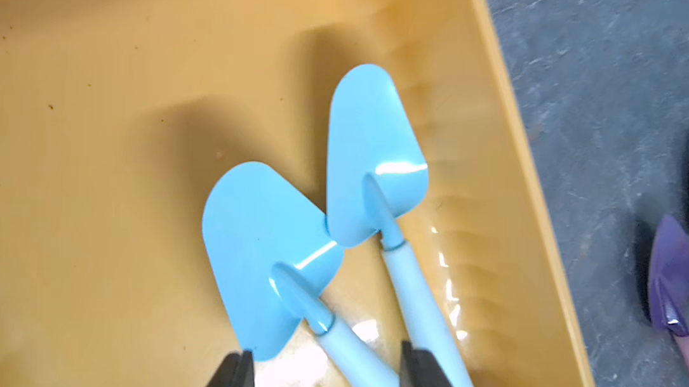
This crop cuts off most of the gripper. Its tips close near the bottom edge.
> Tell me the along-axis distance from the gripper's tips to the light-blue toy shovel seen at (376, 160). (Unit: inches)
About 5.9in
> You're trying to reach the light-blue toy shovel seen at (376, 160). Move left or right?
Right
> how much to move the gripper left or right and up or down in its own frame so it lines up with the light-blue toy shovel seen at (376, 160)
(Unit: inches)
1.2in right, 1.2in down
